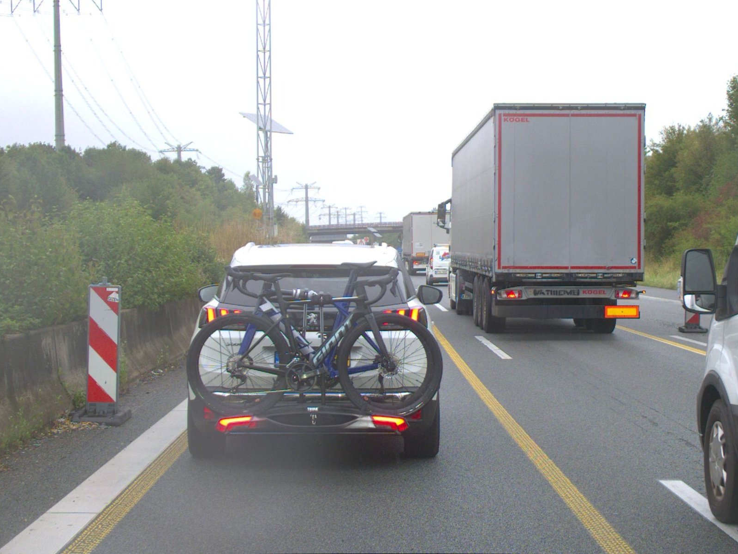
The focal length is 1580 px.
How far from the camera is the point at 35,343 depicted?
1314 cm

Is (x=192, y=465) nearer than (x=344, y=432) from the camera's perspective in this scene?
No

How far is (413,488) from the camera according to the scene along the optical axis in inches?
400

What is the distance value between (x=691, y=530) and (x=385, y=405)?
2506mm

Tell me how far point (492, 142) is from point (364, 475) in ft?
68.3

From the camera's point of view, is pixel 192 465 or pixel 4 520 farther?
pixel 192 465

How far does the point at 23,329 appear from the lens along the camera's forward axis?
40.7 ft

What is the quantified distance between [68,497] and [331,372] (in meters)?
1.82

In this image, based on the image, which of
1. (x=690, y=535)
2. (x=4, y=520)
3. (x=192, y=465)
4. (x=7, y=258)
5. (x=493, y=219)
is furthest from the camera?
(x=493, y=219)

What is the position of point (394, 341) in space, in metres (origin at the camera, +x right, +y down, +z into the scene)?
(0.17, 0.43, 10.64)

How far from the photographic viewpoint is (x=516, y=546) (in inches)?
324

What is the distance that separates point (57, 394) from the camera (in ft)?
44.3

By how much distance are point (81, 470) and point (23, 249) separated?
394 centimetres

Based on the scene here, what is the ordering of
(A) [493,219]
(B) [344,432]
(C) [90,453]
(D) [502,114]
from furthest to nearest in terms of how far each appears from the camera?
(A) [493,219]
(D) [502,114]
(C) [90,453]
(B) [344,432]

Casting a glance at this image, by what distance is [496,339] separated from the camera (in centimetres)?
2661

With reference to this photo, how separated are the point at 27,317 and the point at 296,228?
43.4 m

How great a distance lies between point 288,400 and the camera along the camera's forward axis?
9.96 m

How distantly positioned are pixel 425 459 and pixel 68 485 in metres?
2.57

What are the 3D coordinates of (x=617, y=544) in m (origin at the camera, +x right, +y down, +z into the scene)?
(1.29, 1.37, 8.18)

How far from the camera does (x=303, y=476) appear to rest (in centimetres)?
1014

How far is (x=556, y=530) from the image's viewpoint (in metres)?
8.60

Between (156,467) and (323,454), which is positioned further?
(156,467)

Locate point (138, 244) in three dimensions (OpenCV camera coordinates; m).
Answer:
(-2.82, -0.40, 19.33)
